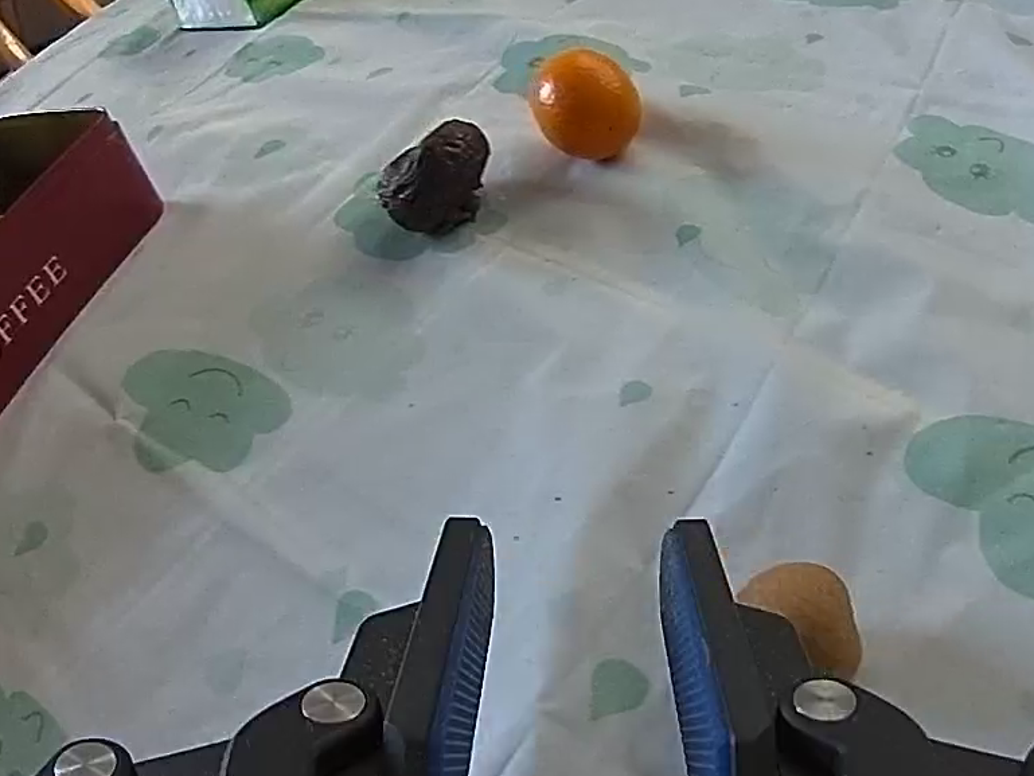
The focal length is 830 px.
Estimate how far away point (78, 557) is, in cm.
19.7
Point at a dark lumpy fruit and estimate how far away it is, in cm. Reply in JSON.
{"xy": [436, 192], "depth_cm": 24.6}
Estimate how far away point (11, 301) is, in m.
0.249
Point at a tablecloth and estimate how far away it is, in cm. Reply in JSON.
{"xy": [982, 254], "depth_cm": 21.0}
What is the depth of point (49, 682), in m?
0.170
